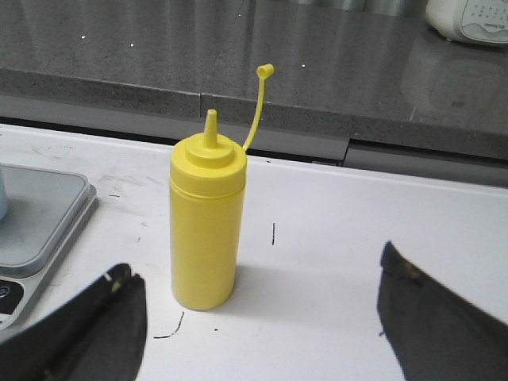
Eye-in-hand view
Is the bottle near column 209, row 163 to the left or right of the scale near column 51, row 204 in the image? -> Right.
Is advancing the gripper 100 mm enough to take its fingertips past the bottle? -> No.
When the bottle is the comparison point, does the scale near column 51, row 204 sit farther from the camera or closer to it? -> Farther.
